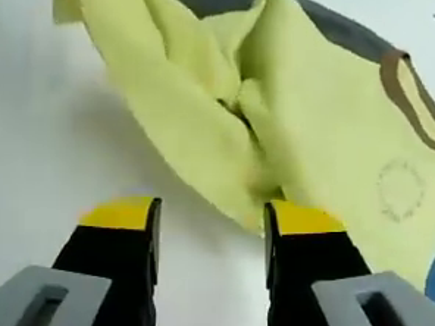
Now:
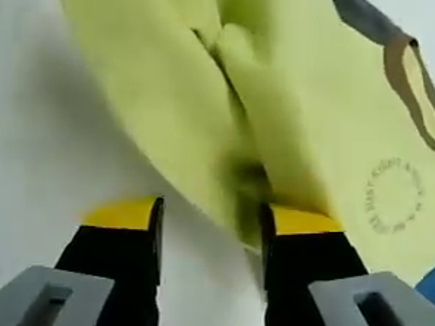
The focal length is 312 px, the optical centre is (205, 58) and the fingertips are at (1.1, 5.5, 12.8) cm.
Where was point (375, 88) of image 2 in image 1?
[374, 103]
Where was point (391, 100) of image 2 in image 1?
[390, 110]
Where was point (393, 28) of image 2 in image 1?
[386, 46]
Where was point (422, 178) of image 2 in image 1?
[423, 173]
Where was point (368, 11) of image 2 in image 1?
[361, 36]
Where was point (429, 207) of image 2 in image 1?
[432, 196]
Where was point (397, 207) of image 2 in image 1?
[403, 199]
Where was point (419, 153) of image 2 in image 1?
[419, 152]
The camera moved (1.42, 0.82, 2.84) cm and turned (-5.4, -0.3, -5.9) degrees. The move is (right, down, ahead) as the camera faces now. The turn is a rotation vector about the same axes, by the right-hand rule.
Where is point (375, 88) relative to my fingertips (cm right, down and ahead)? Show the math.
Same point in image 1: (374, 103)
Lens distortion: too large to triangulate
Estimated depth ≈ 19.3 cm
Right of the camera ≈ 11.8 cm
Down from the camera ≈ 2.1 cm
From the fingertips = (right, down, depth) − fingertips = (11.8, 2.1, 19.3) − (1.1, 5.5, 12.8) = (10.7, -3.4, 6.5) cm
Would the fingertips close on that exact spot? no
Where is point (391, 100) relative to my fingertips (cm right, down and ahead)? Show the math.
Same point in image 1: (390, 110)
Lens distortion: too large to triangulate
Estimated depth ≈ 19.2 cm
Right of the camera ≈ 13.2 cm
Down from the camera ≈ 3.0 cm
From the fingertips = (right, down, depth) − fingertips = (13.2, 3.0, 19.2) − (1.1, 5.5, 12.8) = (12.1, -2.5, 6.4) cm
Would the fingertips close on that exact spot? no
